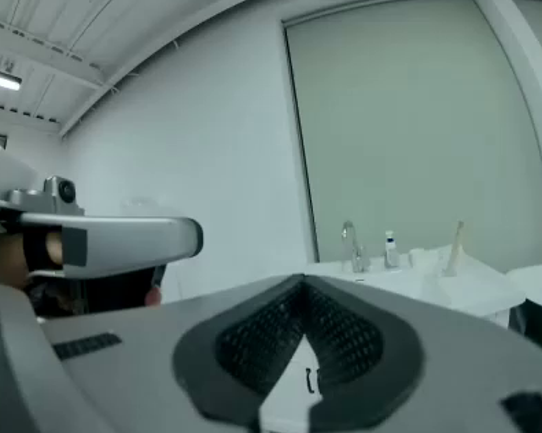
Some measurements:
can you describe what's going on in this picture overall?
a gripper is pointed towards a white sink counter with a curved metal faucet, a small bottle and a slim beige upright item on it. there's a big pale panel behind the counter and a plain wall beside it. part of another device with a camera on it shows on the left, with someone's hand near it.
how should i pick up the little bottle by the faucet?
grip it gently around its body
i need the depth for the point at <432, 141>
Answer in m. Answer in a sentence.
The distance from the camera to the point at <432, 141> comes out to 0.836 meters.
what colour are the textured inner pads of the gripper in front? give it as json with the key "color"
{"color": "black"}
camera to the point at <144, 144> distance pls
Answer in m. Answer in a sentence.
In this image, the depth of the point at <144, 144> is roughly 1.553 meters.
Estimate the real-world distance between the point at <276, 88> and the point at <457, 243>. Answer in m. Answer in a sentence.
The distance of the point at <276, 88> from the point at <457, 243> is about 1.162 meters.
